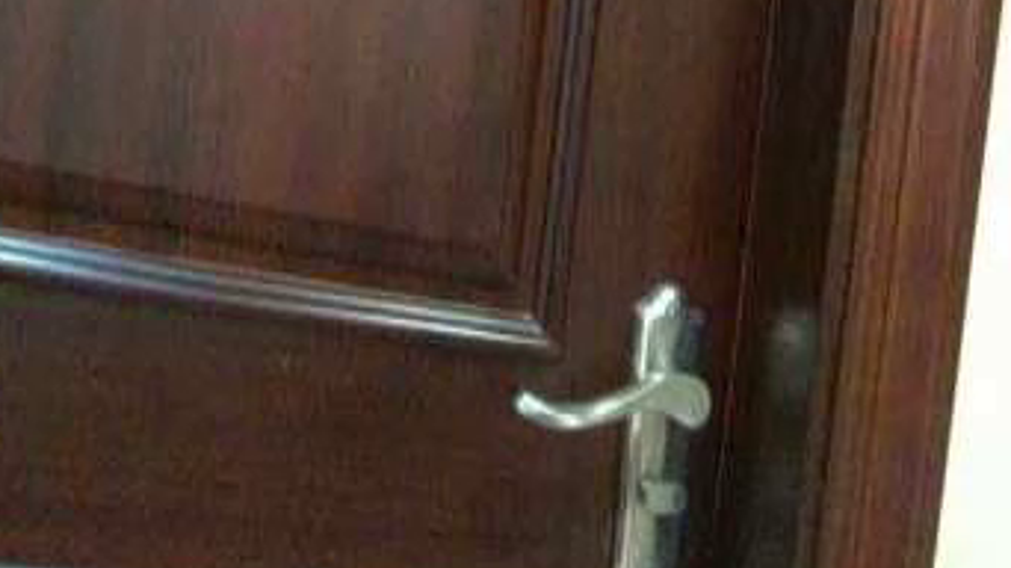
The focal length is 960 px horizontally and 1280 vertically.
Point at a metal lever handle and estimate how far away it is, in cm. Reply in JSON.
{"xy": [672, 391], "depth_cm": 55.1}
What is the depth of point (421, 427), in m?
0.566
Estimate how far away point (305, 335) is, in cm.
54.8
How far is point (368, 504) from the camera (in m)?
0.561
